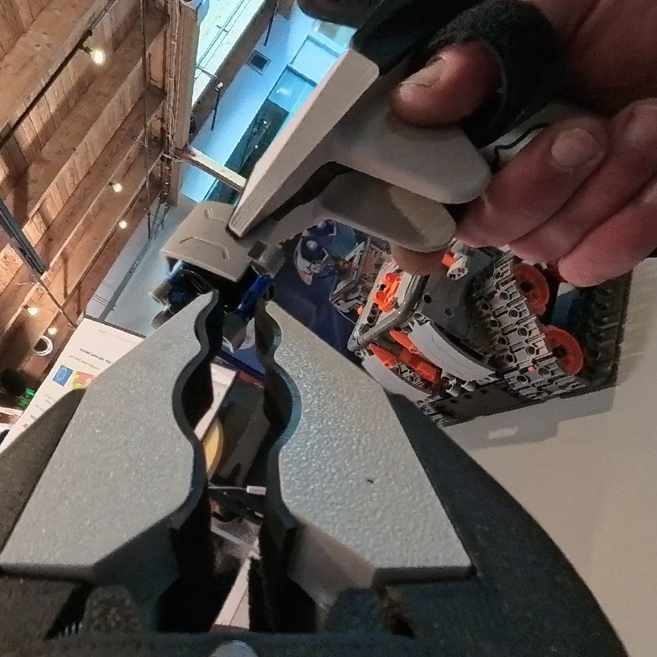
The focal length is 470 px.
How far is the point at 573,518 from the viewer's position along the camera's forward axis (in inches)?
10.68

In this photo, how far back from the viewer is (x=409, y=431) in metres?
0.09

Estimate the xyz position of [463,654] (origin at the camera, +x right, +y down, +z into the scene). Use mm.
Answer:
(14, 38, 57)

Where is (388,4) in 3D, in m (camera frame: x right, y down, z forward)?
(0.014, -0.096, 0.151)

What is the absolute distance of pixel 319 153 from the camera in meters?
0.15

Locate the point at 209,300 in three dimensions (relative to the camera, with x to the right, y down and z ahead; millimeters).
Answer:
(-33, -7, 121)

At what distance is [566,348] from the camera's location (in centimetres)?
31.8

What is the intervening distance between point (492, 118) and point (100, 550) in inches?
6.16

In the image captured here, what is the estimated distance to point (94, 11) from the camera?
3.68 metres

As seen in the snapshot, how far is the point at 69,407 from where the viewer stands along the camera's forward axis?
8.1 centimetres

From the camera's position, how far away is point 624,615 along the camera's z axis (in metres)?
0.22

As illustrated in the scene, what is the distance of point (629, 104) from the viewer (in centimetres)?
16.5

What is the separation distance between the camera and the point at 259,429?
5.465 ft
